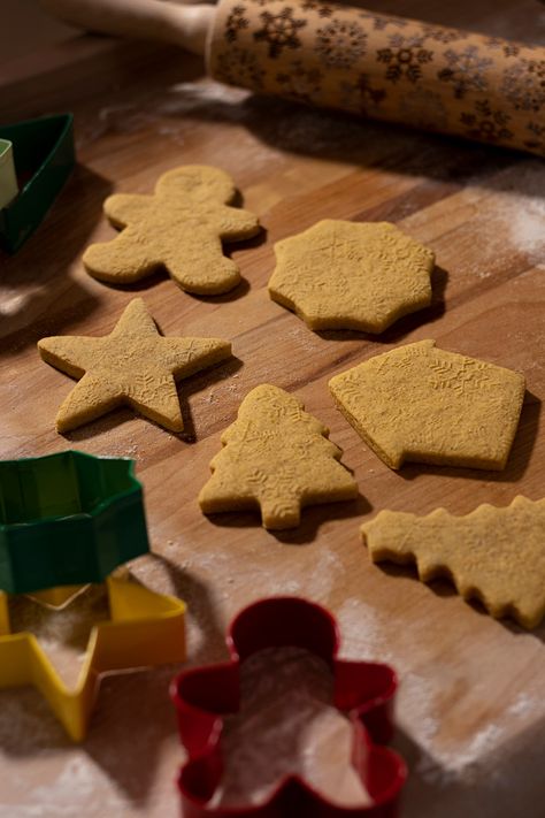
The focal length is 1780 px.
1. I'd like the distance from the camera to the cookie dough at pixel column 432, row 407.
A) 164 millimeters
B) 688 millimeters
C) 336 millimeters
B) 688 millimeters
2. Tell me the distance from the viewpoint to the star-shaped cookie at pixel column 128, row 369.
A) 398 millimeters
B) 707 millimeters
B) 707 millimeters
3. Say how far the cookie dough at pixel column 432, row 407 is from the gingerbread man cookie at pixel column 175, row 231.
A) 155 millimeters
B) 88 millimeters
A) 155 millimeters
4. what's the real distance the star-shaped cookie at pixel column 128, row 369 to the spot at column 453, row 528
A) 38 millimeters
B) 150 millimeters
C) 297 millimeters
D) 75 millimeters
B) 150 millimeters
5. Between the spot at column 453, row 528 and the gingerbread man cookie at pixel column 175, row 231, what's closest to the camera?
A) the gingerbread man cookie at pixel column 175, row 231
B) the spot at column 453, row 528
B) the spot at column 453, row 528
6. The spot at column 115, row 319 — depth?
A) 1570 millimeters
B) 743 millimeters
C) 352 millimeters
B) 743 millimeters
